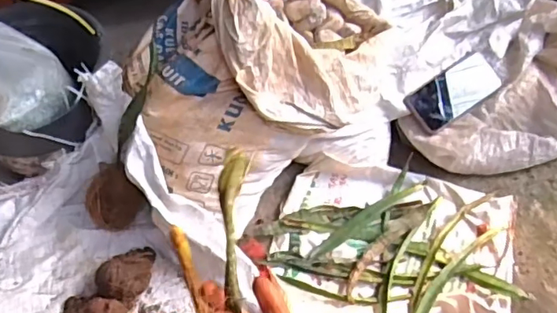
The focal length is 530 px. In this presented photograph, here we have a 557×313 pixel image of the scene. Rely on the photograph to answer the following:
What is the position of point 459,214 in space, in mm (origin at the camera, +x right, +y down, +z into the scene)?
(279, 90, 856)

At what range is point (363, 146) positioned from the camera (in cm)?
88.0

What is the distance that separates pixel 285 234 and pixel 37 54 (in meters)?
0.466

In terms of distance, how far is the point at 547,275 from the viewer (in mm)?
806

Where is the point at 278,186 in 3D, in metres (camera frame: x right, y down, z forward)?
(-0.002, 0.050, 0.875)

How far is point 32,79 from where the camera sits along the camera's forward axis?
2.391 feet

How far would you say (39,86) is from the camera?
2.417 ft

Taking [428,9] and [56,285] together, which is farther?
[428,9]

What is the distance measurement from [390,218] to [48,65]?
1.874 ft

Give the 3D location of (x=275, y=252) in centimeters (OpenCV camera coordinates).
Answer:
(-0.7, 14.4, 80.3)

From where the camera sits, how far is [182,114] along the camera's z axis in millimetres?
723

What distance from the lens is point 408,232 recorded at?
2.714ft

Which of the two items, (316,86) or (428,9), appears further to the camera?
(428,9)

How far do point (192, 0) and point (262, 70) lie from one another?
195mm

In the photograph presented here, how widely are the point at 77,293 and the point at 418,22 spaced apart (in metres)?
0.686

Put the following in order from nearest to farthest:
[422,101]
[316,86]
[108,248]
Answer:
1. [316,86]
2. [108,248]
3. [422,101]

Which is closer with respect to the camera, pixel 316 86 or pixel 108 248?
pixel 316 86

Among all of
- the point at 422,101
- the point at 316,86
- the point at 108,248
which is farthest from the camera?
the point at 422,101

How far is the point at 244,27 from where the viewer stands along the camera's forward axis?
2.196 ft

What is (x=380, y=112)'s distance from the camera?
875 mm

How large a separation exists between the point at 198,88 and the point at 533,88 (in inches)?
21.94

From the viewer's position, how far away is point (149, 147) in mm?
728

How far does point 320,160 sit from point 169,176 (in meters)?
0.257
